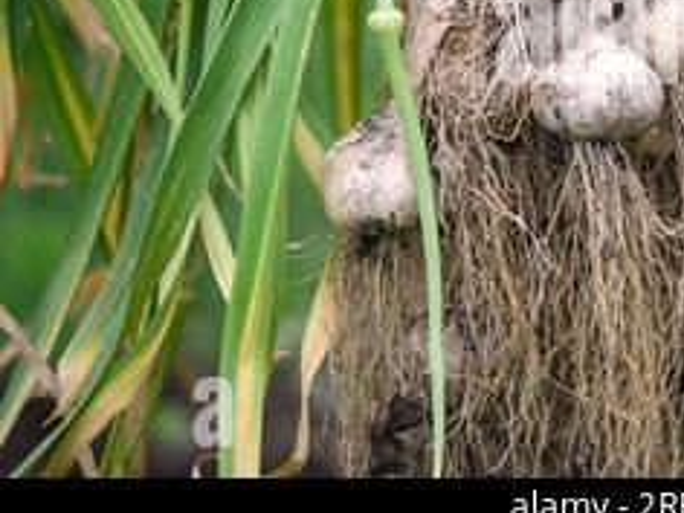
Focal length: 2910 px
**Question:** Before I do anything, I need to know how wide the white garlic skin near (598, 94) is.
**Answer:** Around 47 mm, I'd say.

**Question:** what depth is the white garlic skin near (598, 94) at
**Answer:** The camera is 1066 mm from the white garlic skin near (598, 94).

